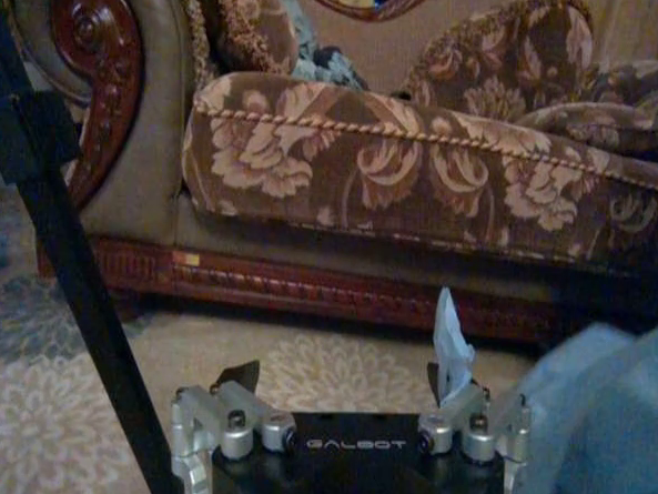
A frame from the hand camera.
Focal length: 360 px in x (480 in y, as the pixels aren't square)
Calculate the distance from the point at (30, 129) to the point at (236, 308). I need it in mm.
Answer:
799 millimetres
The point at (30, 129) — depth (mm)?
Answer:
187 millimetres
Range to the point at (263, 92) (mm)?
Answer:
694 millimetres
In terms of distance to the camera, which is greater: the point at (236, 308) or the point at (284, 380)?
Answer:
the point at (236, 308)
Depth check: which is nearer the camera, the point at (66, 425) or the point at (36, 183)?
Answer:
the point at (36, 183)
